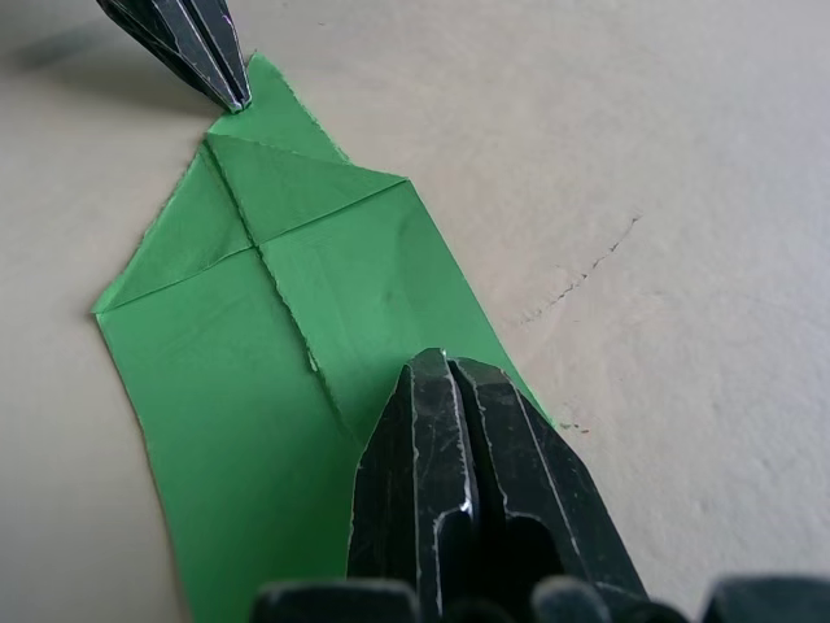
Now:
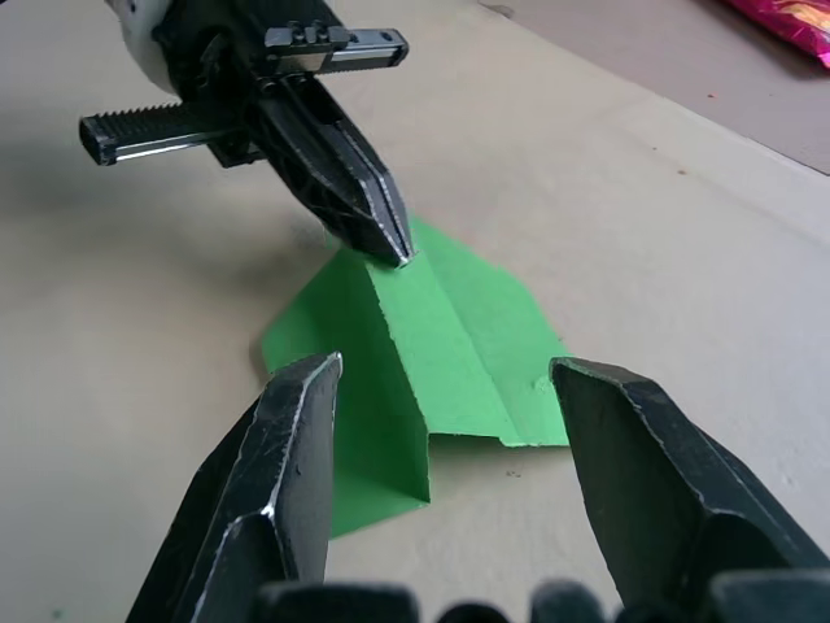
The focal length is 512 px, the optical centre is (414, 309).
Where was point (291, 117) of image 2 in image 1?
out of view
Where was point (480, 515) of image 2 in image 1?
hidden
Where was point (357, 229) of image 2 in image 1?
moved
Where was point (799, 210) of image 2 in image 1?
out of view
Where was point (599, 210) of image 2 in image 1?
[677, 24]
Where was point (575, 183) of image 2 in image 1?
out of view
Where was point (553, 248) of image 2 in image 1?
[611, 80]
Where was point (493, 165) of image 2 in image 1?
out of view
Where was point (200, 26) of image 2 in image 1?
out of view
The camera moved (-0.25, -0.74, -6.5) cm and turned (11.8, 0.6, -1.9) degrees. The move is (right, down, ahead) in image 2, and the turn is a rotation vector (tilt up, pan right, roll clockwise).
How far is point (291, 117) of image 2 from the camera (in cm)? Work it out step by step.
In image 1: out of view, so can't triangulate
Depth by eye ≈ 17.2 cm
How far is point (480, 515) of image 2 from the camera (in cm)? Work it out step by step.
In image 1: hidden, so can't triangulate
Depth by eye ≈ 15.3 cm
